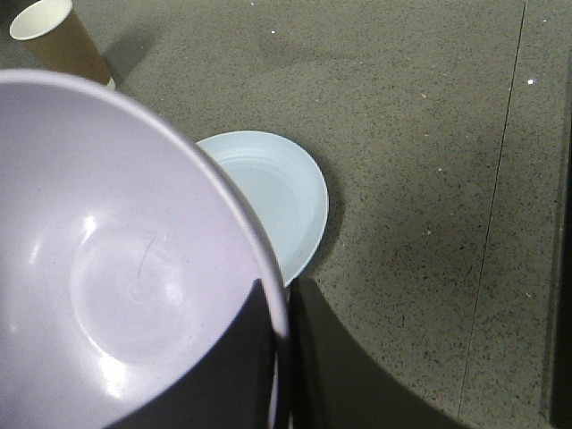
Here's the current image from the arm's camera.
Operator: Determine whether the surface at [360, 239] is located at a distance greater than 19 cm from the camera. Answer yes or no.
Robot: yes
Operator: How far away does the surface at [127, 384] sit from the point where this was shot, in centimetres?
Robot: 15 cm
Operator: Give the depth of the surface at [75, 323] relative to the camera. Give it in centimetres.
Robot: 16 cm
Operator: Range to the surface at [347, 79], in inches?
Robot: 22 in
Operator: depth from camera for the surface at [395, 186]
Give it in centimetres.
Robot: 46 cm
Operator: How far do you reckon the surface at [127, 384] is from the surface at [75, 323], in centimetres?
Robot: 3 cm
